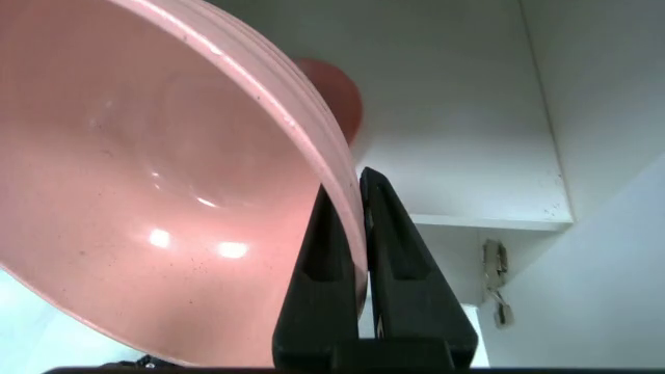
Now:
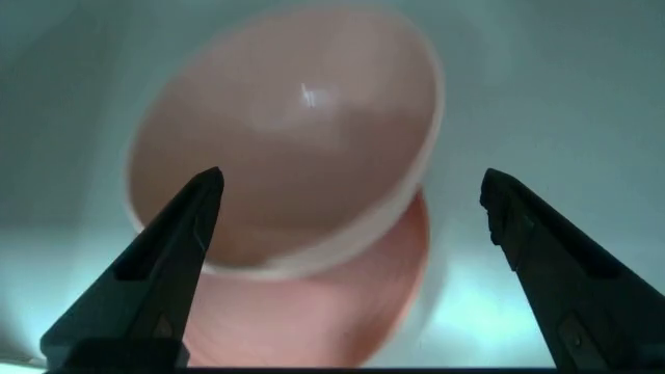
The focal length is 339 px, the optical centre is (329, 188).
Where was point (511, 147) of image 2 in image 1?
[407, 84]
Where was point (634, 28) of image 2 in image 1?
[482, 21]
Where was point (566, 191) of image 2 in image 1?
[429, 106]
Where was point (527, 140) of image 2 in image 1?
[415, 81]
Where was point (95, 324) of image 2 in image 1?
on the gripper
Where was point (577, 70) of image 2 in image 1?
[449, 43]
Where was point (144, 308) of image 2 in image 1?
on the gripper
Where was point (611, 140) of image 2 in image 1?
[455, 82]
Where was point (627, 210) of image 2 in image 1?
[453, 115]
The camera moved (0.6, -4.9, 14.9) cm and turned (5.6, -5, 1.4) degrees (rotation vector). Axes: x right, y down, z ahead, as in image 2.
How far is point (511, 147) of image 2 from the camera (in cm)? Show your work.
Same point in image 1: (407, 84)
Lens distortion: small
Corrected for the turn = (407, 84) rotated by (-5.6, 5, -1.4) degrees = (434, 115)
Disparity in x = 434 - 511 = -77 px
Pixels from centre = 434 - 329 = 105 px
Depth = (focal length * move right - pixels from centre * move ahead) / disparity = (339 * 0.6 - 105 * 14.9) / (-77) = (203.4 - 1564.5) / (-77) = -1361.1 / (-77) = 17.7 cm
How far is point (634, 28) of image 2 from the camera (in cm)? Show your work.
Same point in image 1: (482, 21)
Lens distortion: small
Corrected for the turn = (482, 21) rotated by (-5.6, 5, -1.4) degrees = (508, 50)
Disparity in x = 508 - 634 = -126 px
Pixels from centre = 508 - 329 = 179 px
Depth = (focal length * move right - pixels from centre * move ahead) / disparity = (339 * 0.6 - 179 * 14.9) / (-126) = (203.4 - 2667.1) / (-126) = -2463.7 / (-126) = 19.6 cm
